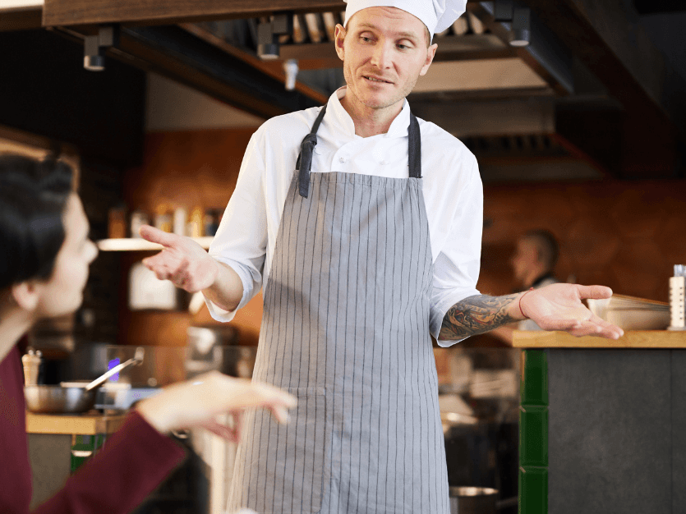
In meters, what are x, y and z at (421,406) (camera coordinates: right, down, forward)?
(0.14, 0.26, 1.57)

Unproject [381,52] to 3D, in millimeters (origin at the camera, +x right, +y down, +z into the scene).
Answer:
(69, -365, 1634)

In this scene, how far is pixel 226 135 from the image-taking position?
6375 millimetres

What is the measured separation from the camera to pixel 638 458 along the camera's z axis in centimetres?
250

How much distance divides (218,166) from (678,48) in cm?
306

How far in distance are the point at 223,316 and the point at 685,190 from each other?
4.59 m

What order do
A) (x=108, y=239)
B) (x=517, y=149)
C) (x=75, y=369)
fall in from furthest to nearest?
1. (x=108, y=239)
2. (x=517, y=149)
3. (x=75, y=369)

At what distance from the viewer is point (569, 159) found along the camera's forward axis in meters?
5.34

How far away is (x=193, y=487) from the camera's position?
10.7 feet

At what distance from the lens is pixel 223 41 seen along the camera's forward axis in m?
3.25

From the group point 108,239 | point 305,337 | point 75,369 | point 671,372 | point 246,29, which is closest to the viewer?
point 305,337

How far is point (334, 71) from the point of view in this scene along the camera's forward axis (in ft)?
13.4

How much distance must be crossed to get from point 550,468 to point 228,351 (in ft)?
5.74

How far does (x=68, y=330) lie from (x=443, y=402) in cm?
324

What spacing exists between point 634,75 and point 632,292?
2.33 m

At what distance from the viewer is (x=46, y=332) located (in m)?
5.78

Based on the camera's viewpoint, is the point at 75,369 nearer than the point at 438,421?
No

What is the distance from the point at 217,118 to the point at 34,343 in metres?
1.96

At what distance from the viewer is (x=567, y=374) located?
8.46 ft

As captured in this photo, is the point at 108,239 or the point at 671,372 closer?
the point at 671,372

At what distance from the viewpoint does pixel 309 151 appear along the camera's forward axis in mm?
1673

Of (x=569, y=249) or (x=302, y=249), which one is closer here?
(x=302, y=249)

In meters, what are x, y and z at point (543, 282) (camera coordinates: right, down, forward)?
(1.09, 0.14, 4.94)
